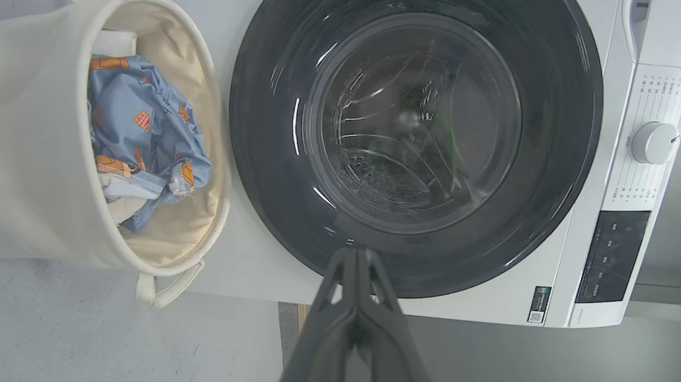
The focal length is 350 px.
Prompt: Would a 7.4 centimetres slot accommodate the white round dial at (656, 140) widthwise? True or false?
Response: True.

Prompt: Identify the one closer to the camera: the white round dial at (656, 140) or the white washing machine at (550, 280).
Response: The white round dial is nearer.

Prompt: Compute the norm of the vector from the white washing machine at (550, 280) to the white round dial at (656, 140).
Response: Just about 228 millimetres.

